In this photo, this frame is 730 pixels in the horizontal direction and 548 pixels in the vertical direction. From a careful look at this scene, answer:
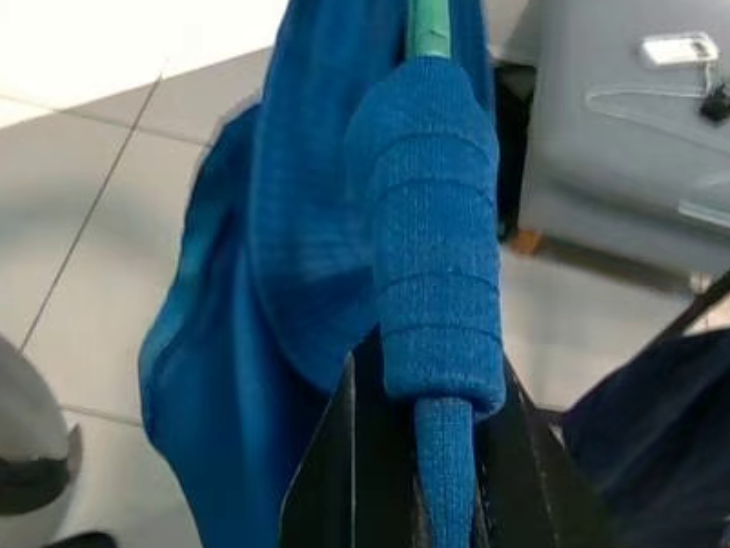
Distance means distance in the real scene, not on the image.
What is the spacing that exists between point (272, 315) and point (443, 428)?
0.223 ft

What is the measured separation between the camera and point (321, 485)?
0.07 metres

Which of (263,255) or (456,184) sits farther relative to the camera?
(263,255)

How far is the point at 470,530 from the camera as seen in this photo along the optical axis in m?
0.07

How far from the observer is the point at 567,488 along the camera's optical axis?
7.4 cm

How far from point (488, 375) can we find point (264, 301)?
69 millimetres

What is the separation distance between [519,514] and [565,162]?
0.95 meters

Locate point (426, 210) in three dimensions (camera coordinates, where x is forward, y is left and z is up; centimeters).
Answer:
(8.5, -0.7, 0.7)

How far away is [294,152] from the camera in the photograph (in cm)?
14.9

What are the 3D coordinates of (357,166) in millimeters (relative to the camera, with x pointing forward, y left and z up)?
(97, 1, 14)

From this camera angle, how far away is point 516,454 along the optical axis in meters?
0.08

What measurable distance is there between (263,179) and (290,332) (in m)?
0.03

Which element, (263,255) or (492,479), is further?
(263,255)

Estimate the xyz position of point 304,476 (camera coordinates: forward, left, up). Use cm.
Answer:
(7.7, 0.6, -2.1)

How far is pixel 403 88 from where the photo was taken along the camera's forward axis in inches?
3.73

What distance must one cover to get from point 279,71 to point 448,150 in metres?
0.08

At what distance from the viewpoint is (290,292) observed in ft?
0.45

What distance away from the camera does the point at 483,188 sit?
3.58 inches

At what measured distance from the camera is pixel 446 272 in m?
0.08
